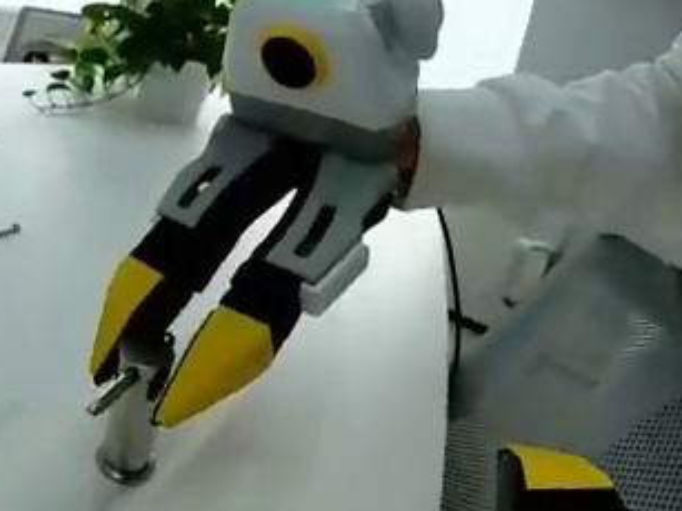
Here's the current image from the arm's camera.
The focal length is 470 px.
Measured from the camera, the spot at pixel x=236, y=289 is 16.2 cm away.
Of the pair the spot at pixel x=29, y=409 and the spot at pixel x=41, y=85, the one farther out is the spot at pixel x=41, y=85.
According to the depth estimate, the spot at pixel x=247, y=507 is 17.8 cm from the camera.
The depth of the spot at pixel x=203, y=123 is 95.4 cm.
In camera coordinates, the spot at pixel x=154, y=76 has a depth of 77.2 cm.
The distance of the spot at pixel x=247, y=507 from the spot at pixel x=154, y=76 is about 79.7 cm.
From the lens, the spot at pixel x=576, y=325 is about 29.6 cm away.
